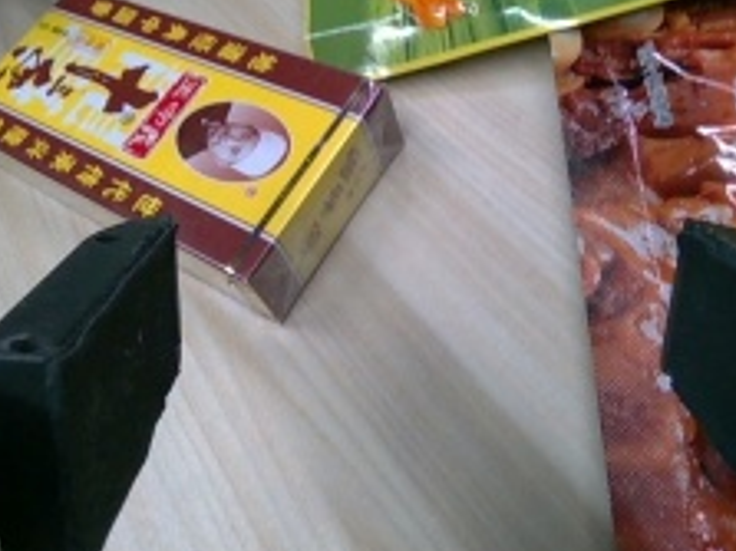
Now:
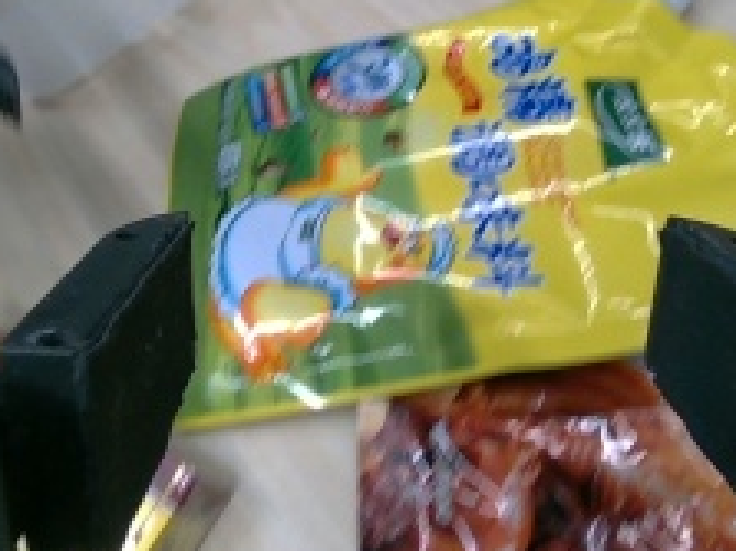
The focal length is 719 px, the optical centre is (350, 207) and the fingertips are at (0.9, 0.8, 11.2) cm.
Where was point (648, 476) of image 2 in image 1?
out of view
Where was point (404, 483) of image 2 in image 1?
[611, 102]
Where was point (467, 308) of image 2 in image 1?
out of view
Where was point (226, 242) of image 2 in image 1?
out of view
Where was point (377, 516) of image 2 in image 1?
[585, 131]
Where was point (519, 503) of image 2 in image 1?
out of view
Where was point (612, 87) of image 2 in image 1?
out of view
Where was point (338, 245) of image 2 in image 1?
out of view
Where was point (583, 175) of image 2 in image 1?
out of view
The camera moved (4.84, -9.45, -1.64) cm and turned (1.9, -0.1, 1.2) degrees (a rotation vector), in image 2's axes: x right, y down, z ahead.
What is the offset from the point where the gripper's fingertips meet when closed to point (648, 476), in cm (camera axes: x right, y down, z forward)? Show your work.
Match in image 1: out of view, so can't triangulate
Depth ≈ 17.1 cm
Right of the camera = (x - centre x) · depth / focal length = (648 - 350) · 17.1 / 719 = 7.1 cm
Down from the camera = (y - centre y) · depth / focal length = (476 - 207) · 17.1 / 719 = 6.4 cm
Offset = (right, down, depth) - fingertips = (7.1, 6.4, 17.1) - (0.9, 0.8, 11.2) = (6.2, 5.6, 5.9) cm
Between the fingers? no
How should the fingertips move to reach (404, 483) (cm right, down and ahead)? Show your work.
Match in image 1: (611, 102)
Lens distortion: small
With the camera's turn undone = (611, 102) rotated by (-1.9, 0.1, -1.2) degrees = (609, 121)
Parallax in y = 121 - 483 = -362 px
Pixels from centre = 121 - 207 = -86 px
Depth = (focal length · move down - pixels from centre · move ahead) / parallax = (719 · (-9.45) - (-86) · (-1.64)) / (-362) = (-6794.55 - 141.04) / (-362) = -6935.59 / (-362) = 19.2 cm
Right of the camera = (x - centre x) · depth / focal length = (404 - 350) · 19.2 / 719 = 1.4 cm
Down from the camera = (y - centre y) · depth / focal length = (483 - 207) · 19.2 / 719 = 7.4 cm
Offset = (right, down, depth) - fingertips = (1.4, 7.4, 19.2) - (0.9, 0.8, 11.2) = (0.5, 6.6, 8.0) cm
Between the fingers? no
